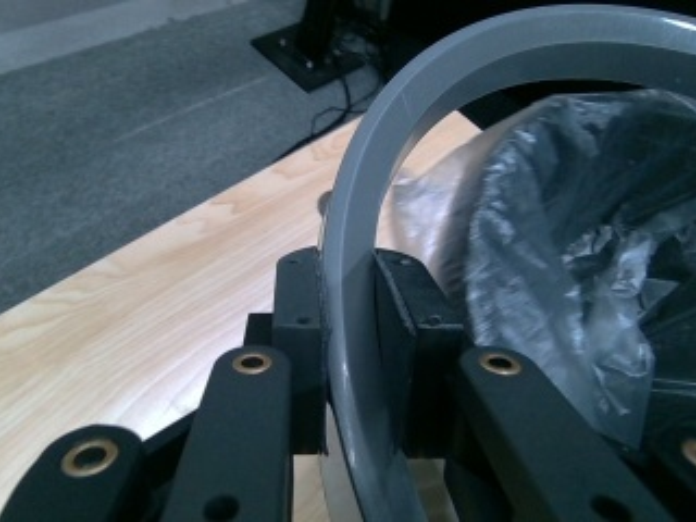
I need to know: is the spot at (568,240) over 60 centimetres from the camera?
No.

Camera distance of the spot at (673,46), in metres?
About 0.162 metres.

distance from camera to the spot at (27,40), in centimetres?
About 135.8 centimetres.

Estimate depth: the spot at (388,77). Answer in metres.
About 1.676 metres.

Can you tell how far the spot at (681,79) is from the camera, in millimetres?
About 174 millimetres.

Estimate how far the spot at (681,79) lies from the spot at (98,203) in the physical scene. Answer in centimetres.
About 122.6 centimetres.

